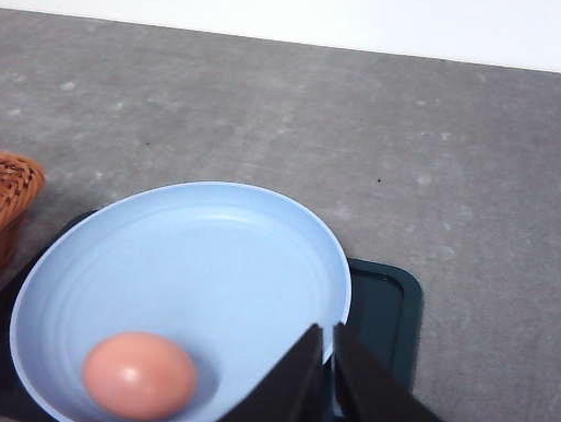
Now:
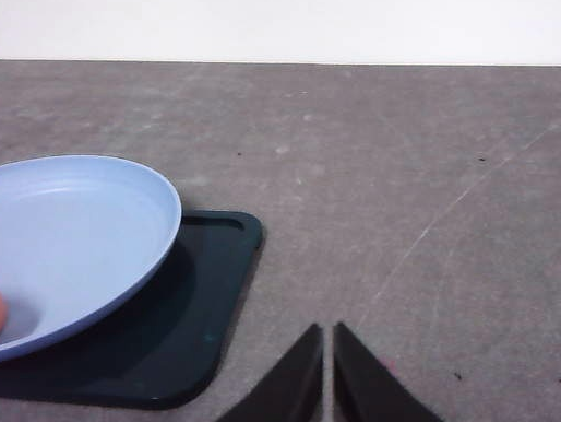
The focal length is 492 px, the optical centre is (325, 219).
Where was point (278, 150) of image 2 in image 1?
[420, 180]
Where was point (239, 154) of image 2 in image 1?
[380, 181]
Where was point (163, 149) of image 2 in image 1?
[300, 164]
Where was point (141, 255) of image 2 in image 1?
[306, 314]
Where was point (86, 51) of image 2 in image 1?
[206, 23]
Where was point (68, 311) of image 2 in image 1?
[243, 376]
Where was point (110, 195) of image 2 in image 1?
[265, 231]
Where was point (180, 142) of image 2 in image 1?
[316, 157]
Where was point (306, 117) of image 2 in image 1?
[444, 136]
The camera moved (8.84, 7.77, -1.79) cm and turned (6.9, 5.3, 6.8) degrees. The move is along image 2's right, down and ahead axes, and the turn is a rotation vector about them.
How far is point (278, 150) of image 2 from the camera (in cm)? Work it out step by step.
Same point in image 1: (420, 180)
Lens distortion: small
Corrected for the turn = (420, 180) rotated by (-6.9, -5.3, -6.8) degrees = (372, 231)
Disparity in x = 372 - 278 = 94 px
Pixels from centre = 372 - 325 = 47 px
Depth = (focal length * move right - pixels from centre * move ahead) / disparity = (492 * 8.84 - 47 * (-1.79)) / 94 = (4349.28 - (-84.13)) / 94 = 4433.41 / 94 = 47.2 cm
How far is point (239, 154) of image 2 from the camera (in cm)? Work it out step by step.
Same point in image 1: (380, 181)
Lens distortion: small
Corrected for the turn = (380, 181) rotated by (-6.9, -5.3, -6.8) degrees = (333, 237)
Disparity in x = 333 - 239 = 94 px
Pixels from centre = 333 - 325 = 8 px
Depth = (focal length * move right - pixels from centre * move ahead) / disparity = (492 * 8.84 - 8 * (-1.79)) / 94 = (4349.28 - (-14.32)) / 94 = 4363.6 / 94 = 46.4 cm
